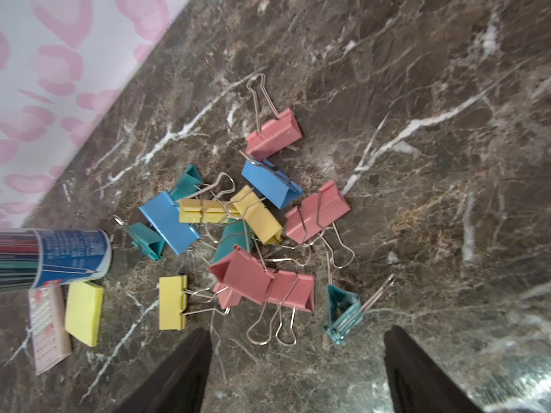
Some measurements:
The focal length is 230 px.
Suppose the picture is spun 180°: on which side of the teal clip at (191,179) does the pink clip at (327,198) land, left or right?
Left
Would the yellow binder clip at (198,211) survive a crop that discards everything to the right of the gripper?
Yes
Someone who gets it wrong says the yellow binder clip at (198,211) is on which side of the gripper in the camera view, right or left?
Right
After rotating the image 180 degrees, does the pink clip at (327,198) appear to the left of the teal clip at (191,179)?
Yes
